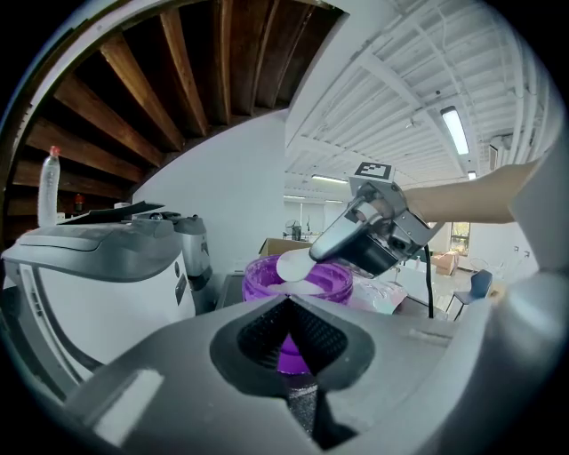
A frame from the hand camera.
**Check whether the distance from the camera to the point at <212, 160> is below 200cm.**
Yes

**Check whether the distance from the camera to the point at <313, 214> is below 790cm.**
Yes

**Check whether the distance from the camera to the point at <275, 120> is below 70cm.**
No

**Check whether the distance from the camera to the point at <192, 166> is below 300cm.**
Yes

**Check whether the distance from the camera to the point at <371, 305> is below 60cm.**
Yes

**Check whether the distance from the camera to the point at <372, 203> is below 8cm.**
No

